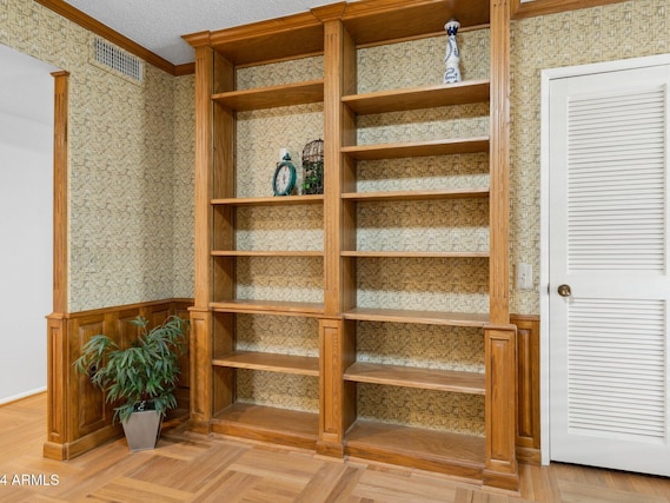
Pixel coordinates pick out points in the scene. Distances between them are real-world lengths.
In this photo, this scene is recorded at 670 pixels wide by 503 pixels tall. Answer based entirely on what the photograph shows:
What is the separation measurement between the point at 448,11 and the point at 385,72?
51cm

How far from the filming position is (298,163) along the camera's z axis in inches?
115

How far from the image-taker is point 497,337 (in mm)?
2148

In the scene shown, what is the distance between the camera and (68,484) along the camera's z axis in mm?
2243

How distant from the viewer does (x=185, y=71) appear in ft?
10.7

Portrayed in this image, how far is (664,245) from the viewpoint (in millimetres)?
2128

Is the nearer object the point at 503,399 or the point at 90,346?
the point at 503,399

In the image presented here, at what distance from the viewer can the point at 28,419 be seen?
3.17 meters

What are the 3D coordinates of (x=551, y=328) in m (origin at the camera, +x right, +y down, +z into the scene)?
(1.25, 0.44, 2.34)

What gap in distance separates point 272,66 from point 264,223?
1.13 metres

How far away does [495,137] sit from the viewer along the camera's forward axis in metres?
2.15

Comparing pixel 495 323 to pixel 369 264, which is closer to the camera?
pixel 495 323

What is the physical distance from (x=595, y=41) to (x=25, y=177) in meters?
4.52

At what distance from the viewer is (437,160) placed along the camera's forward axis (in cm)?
256

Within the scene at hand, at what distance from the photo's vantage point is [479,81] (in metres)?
2.18

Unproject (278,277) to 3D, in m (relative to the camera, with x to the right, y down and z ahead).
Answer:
(-0.40, 0.19, 2.99)

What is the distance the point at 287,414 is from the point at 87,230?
1779mm

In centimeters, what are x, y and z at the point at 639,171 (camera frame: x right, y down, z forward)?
(165, -43, 218)

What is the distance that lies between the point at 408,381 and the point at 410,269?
0.69 meters

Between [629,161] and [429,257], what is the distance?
3.94ft
